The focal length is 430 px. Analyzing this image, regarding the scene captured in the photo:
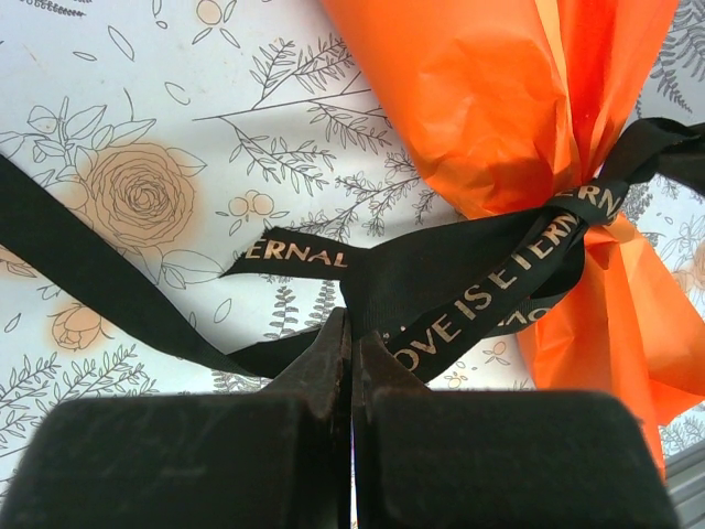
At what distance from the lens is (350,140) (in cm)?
19.7

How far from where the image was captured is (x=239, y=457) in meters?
0.031

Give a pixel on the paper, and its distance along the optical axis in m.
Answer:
(474, 99), 0.173 m

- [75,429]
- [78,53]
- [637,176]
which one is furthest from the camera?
[637,176]

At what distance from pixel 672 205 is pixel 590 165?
136mm

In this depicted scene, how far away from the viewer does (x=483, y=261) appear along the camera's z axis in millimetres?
164

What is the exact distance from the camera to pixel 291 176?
7.49 inches

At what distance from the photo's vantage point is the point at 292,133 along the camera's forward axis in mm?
187

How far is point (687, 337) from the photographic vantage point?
0.209 m

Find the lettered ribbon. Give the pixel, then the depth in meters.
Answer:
(485, 276), 0.155 meters

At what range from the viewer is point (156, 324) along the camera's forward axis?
0.181 metres

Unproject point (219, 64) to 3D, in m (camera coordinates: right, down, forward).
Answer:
(-0.052, -0.081, 0.172)

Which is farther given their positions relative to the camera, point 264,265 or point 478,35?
point 264,265

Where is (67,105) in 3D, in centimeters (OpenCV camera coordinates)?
(-10.3, -5.9, 15.7)

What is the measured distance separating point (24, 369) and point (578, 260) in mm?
227

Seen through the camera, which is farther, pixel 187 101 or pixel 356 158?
pixel 356 158

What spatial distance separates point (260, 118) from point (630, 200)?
22.9 centimetres

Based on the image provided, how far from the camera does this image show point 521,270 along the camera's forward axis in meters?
0.154

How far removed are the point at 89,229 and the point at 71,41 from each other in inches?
2.68
